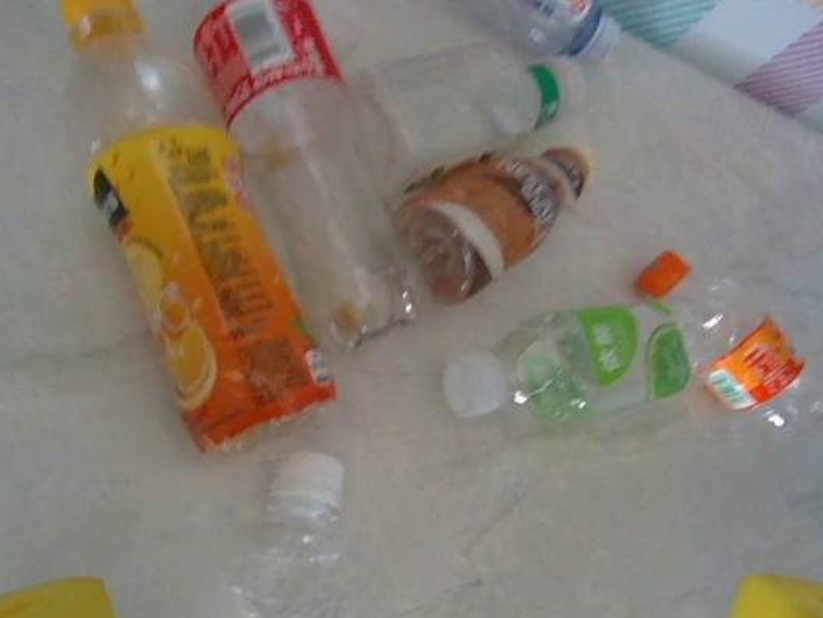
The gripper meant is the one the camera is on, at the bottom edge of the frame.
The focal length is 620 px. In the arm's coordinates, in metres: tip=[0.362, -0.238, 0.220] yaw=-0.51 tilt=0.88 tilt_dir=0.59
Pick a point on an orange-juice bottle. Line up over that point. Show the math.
Orange-juice bottle: at (165, 180)
Going straight down, the gripper lands at: (193, 585)
Gap right in the picture ≈ -0.035 m
Gap up in the picture ≈ 0.148 m
Picture right, in the arm's axes = (cos(yaw), sin(yaw)) = (cos(-0.51), sin(-0.51)) = (0.873, -0.488)
Picture up, in the arm's axes = (-sin(yaw), cos(yaw)) = (0.488, 0.873)
Move = gap right · picture right + gap up · picture up = -0.035 · (0.873, -0.488) + 0.148 · (0.488, 0.873) = (0.042, 0.146) m
Target = tip + move = (0.362, -0.238) + (0.042, 0.146) = (0.404, -0.092) m
Distance to move = √(0.042² + 0.146²) = 0.152 m
Lined up before the move (within 0.02 m)? 0.152 ≥ 0.02, so no
